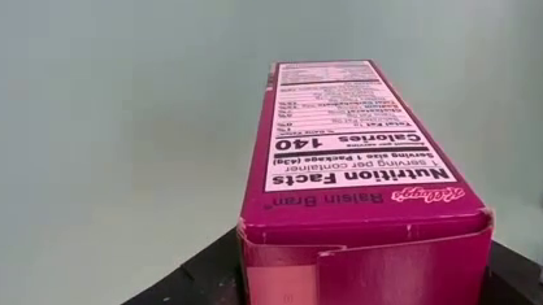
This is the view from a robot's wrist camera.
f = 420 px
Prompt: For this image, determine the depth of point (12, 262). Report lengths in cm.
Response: It's 24.5cm away.

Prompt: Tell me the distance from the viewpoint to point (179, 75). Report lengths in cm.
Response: 21.8cm, roughly.

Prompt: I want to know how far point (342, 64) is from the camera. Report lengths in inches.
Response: Roughly 5.8in.

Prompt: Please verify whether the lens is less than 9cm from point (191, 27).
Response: Nope.

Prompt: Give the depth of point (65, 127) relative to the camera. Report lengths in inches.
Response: Roughly 8.8in.

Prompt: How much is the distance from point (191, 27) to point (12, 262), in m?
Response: Just about 0.162m.

